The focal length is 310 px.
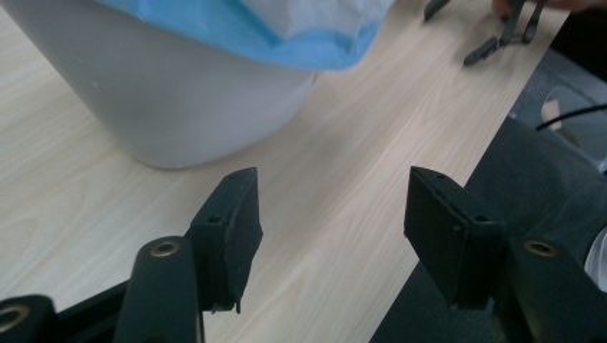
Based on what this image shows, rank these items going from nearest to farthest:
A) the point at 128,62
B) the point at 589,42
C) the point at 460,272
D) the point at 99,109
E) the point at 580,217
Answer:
the point at 460,272
the point at 128,62
the point at 99,109
the point at 580,217
the point at 589,42

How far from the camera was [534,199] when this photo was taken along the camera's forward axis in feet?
1.32

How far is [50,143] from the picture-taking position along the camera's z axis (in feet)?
0.83

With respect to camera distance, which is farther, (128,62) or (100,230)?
(100,230)

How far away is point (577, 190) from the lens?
40.6cm

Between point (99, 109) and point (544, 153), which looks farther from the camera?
point (544, 153)

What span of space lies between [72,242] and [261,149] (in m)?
0.16

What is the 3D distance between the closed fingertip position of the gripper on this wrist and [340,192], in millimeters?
177

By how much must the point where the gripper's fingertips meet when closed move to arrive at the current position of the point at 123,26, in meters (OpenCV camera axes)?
(-0.080, -0.063, 0.007)

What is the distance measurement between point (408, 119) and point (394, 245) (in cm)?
14.1

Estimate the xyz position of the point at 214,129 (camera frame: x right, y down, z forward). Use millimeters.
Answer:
(-60, -29, 213)

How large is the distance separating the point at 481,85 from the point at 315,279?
12.45 inches

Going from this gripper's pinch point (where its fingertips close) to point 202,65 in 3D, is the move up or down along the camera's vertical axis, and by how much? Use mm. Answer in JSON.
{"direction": "up", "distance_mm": 59}

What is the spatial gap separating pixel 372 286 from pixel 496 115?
0.853 feet

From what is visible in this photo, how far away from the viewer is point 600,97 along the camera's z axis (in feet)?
3.93

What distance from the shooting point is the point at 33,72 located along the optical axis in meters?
0.28

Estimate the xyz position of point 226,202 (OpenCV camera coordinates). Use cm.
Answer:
(-2.0, 0.8, 8.2)

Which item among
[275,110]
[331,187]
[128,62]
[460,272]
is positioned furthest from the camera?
[331,187]

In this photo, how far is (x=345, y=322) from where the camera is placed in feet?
0.80

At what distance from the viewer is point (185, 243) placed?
0.229 ft

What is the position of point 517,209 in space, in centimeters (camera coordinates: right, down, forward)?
(27.8, 5.0, 39.7)

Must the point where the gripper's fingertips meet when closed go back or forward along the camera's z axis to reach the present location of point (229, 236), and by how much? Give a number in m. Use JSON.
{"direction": "back", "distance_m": 0.038}

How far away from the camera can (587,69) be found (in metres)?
1.22

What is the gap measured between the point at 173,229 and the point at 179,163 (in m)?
0.05

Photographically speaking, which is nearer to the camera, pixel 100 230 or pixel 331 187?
pixel 100 230

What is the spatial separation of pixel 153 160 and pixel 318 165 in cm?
14.2

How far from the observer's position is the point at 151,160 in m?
0.24
